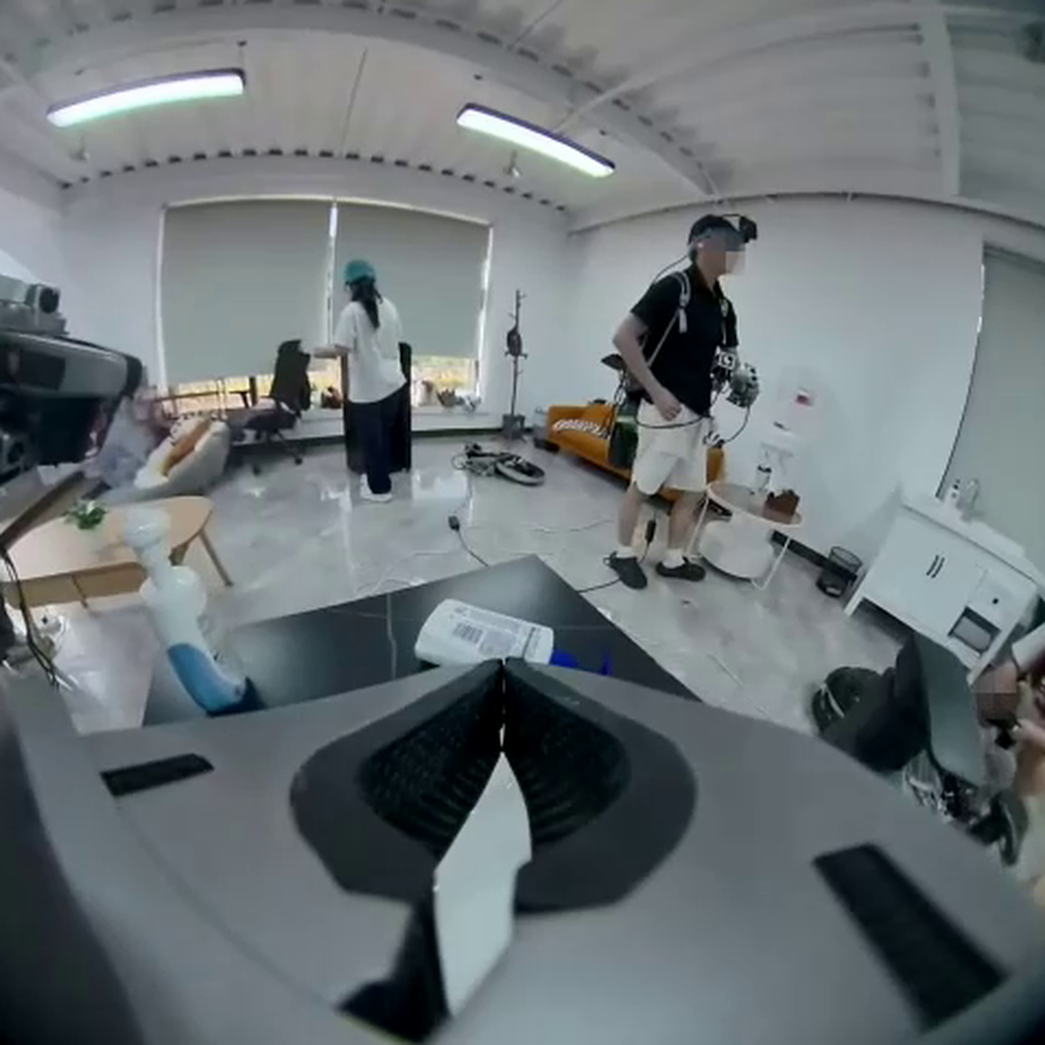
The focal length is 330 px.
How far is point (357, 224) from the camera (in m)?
2.606
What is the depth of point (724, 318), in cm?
120.6
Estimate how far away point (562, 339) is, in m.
3.985
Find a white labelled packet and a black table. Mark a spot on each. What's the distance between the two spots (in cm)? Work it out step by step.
White labelled packet: pixel (484, 635), depth ≈ 28.7 cm
Black table: pixel (337, 628), depth ≈ 31.5 cm
Difference across the image ≈ 15.9 cm
Depth difference = 31.5 − 28.7 = 2.8 cm
Distance = √(difference across the image² + depth difference²) = √(15.9² + 2.8²) = 16.1 cm
